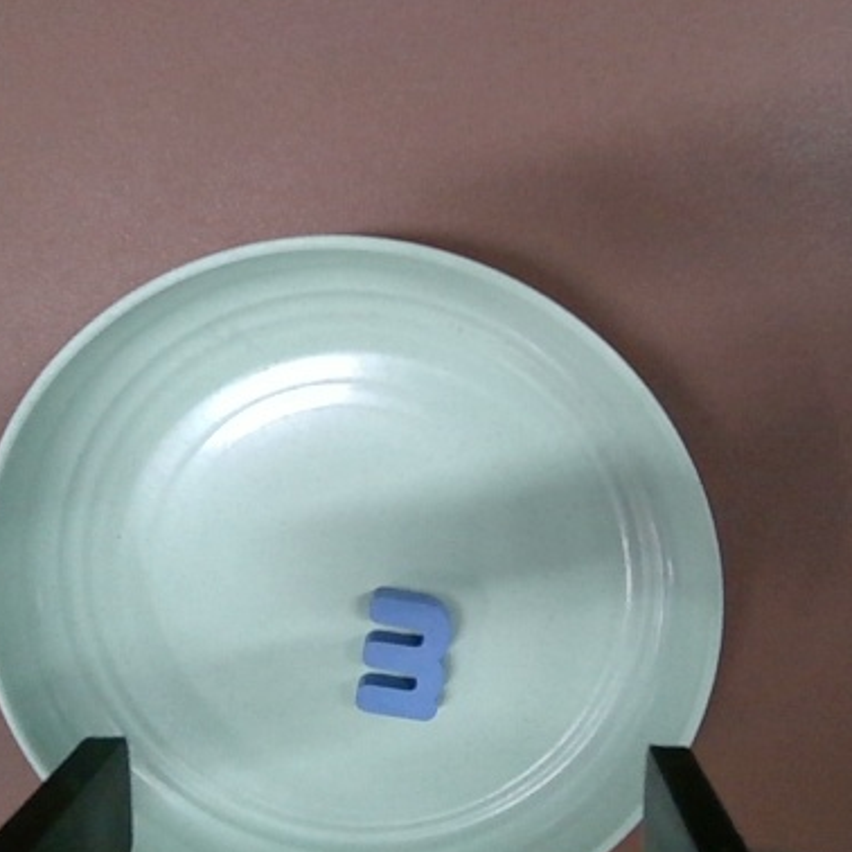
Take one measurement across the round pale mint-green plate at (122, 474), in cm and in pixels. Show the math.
Real span ~ 19.9 cm
Opposite edges: (87, 324), (612, 848)
Span in pixels = sqrt((612 - 87)**2 + (848 - 324)**2) = 742 px
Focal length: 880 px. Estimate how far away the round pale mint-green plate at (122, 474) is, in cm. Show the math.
Depth = focal length * real span / span in pixels = 880 * 19.9 / 742 = 23.6 cm
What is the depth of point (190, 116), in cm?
23.1
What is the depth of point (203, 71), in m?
0.23
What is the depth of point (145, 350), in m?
0.23
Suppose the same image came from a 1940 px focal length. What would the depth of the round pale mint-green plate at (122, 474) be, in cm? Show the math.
Depth = focal length * real span / span in pixels = 1940 * 19.9 / 742 = 52.0 cm
